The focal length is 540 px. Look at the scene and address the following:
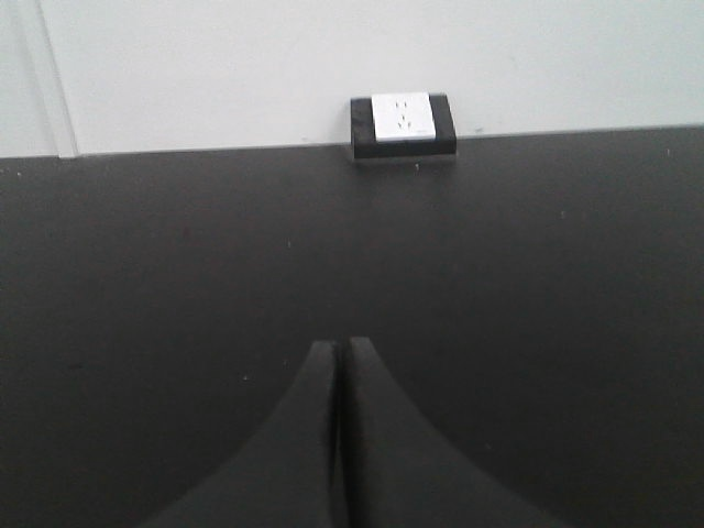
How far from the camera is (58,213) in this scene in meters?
0.650

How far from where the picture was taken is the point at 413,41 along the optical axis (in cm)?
79.8

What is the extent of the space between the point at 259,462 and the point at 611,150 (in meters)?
0.823

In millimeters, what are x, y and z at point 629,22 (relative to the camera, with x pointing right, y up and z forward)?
(423, 319, 796)

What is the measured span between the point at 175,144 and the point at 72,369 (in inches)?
20.93

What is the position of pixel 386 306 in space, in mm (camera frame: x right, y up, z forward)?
(39, -55, 447)

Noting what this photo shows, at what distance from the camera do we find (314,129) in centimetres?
85.6

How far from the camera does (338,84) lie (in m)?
0.824

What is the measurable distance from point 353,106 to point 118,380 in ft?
1.826

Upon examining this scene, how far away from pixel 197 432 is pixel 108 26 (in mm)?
657

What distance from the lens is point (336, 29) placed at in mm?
786

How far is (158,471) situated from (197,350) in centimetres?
10.8

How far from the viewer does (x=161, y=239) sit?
0.576 metres

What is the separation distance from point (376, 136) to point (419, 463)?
727mm

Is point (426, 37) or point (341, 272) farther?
point (426, 37)

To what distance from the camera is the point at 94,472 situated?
30.9 cm

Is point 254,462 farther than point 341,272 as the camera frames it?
No

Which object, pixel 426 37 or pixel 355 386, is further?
pixel 426 37

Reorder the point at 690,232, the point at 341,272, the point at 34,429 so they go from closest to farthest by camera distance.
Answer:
the point at 34,429, the point at 341,272, the point at 690,232

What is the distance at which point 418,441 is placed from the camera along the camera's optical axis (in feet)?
0.254

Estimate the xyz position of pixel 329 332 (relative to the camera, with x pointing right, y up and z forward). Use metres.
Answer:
(-0.008, -0.072, 0.418)

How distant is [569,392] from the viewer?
1.154 feet

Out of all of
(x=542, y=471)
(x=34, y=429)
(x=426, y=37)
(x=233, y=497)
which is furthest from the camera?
(x=426, y=37)
